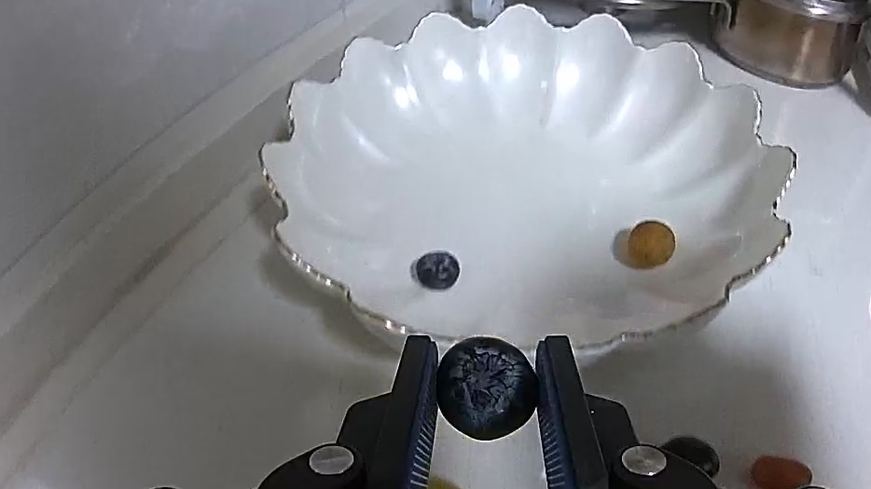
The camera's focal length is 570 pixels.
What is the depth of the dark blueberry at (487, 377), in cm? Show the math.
True size ≈ 2.1 cm
Edge pixels: (487, 337), (487, 440)
Size in pixels = 440 - 337 = 103 px
Distance from the camera = focal length * true size / size in pixels = 570 * 2.1 / 103 = 11.6 cm
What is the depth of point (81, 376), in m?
0.253
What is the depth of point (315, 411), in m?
0.250
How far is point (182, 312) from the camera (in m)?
0.289
